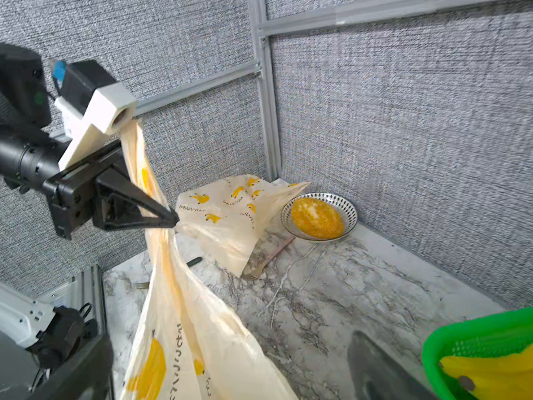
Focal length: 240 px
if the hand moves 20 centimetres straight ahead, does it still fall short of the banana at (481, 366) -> No
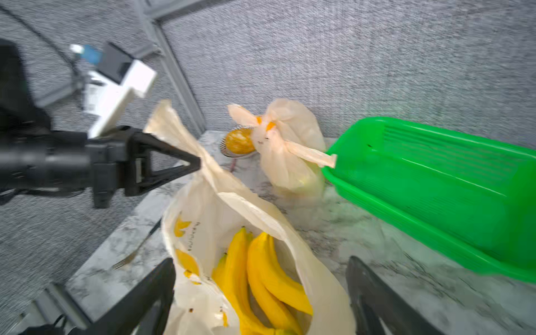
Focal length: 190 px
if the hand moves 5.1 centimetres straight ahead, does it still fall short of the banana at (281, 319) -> Yes
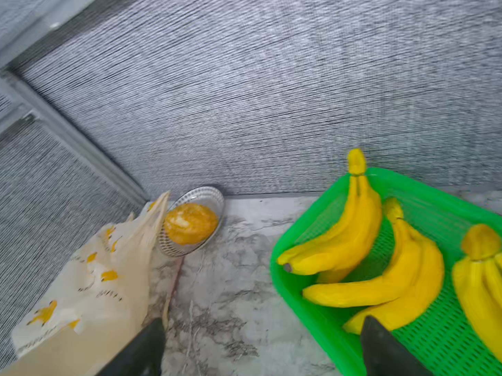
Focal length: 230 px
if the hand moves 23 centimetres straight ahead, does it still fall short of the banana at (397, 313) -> No
